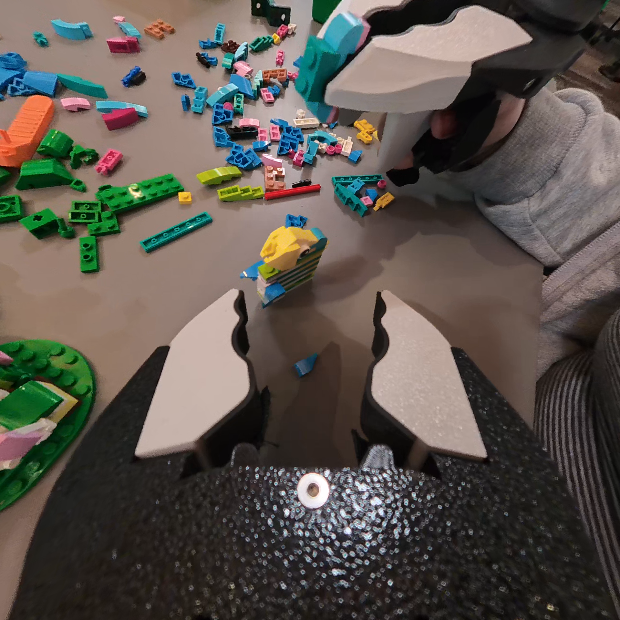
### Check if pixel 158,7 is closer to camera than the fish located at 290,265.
No

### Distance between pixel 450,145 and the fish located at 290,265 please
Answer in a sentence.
I'd say 10.3 cm.

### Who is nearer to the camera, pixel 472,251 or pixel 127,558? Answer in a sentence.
Pixel 127,558 is closer.

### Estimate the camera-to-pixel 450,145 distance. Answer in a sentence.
It's about 13.4 cm away.

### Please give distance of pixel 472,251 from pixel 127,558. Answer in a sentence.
My estimate is 26.3 cm.

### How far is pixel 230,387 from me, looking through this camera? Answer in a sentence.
I'd estimate 7.5 cm.

